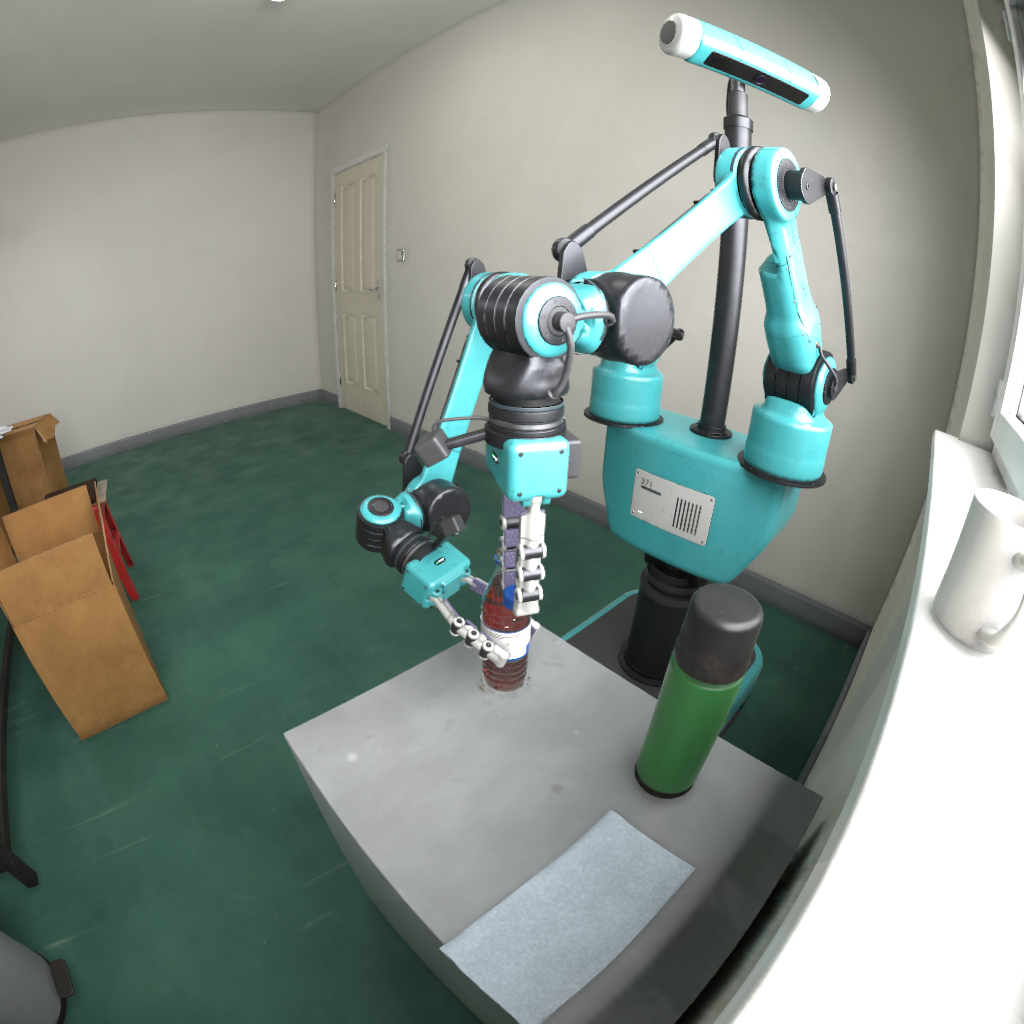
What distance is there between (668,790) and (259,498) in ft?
8.454

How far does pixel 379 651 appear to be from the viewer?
1.546 m

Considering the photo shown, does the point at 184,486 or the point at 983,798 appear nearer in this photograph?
the point at 983,798

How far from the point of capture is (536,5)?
5.060ft

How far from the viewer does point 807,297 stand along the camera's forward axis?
1.958 ft

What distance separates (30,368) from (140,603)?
2.662 meters

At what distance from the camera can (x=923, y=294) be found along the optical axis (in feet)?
3.494

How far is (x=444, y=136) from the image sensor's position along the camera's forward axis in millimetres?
2274

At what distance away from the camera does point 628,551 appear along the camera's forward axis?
214.7 centimetres

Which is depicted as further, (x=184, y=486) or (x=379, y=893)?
(x=184, y=486)

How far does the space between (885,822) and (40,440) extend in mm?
3091

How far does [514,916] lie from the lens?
0.374m

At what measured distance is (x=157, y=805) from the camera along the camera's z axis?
0.917 metres

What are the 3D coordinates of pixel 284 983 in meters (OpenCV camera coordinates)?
(-0.448, 0.929, 0.608)

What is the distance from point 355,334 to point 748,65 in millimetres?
3519

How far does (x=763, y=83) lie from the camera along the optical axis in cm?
58.7

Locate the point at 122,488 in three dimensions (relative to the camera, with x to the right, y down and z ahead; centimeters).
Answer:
(-252.9, -15.3, 259.2)

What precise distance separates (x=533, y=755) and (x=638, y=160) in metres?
2.023

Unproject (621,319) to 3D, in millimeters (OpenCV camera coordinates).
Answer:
(89, -157, 385)

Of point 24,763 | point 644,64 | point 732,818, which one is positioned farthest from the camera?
point 644,64

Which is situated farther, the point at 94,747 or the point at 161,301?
the point at 161,301

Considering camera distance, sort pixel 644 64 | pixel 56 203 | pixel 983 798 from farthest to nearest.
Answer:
pixel 56 203, pixel 644 64, pixel 983 798

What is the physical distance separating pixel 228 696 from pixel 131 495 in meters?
2.031
